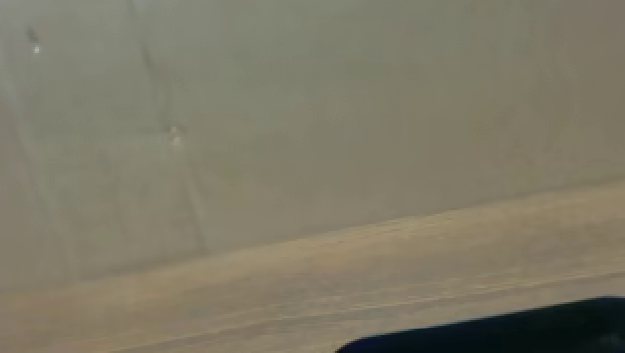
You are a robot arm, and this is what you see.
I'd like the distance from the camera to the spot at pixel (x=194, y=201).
The depth is 0.637 m.
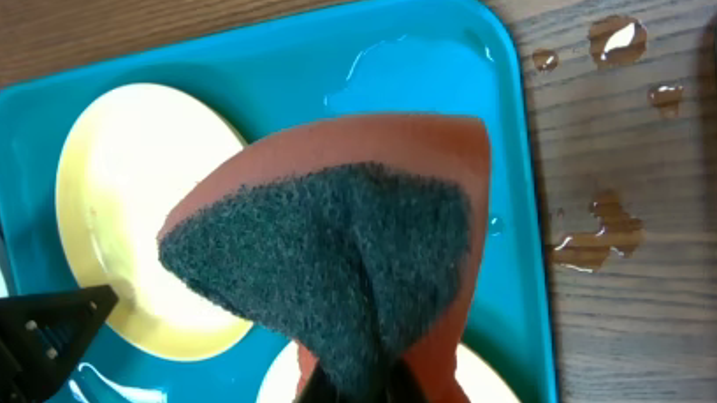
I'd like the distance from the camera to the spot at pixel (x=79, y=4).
The depth is 0.399 m.
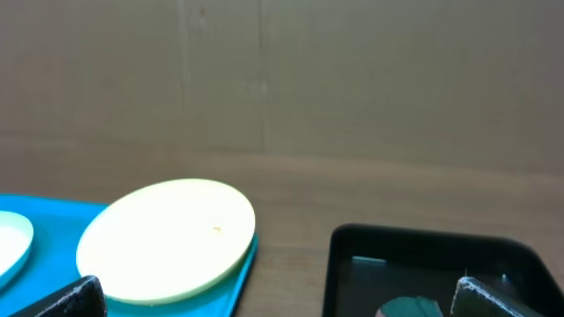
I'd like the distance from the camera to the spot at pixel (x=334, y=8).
The depth is 0.546 m.
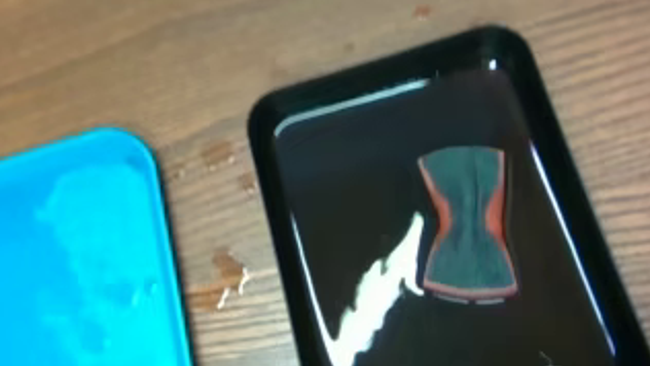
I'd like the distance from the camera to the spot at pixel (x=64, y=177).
The depth is 0.508 m.
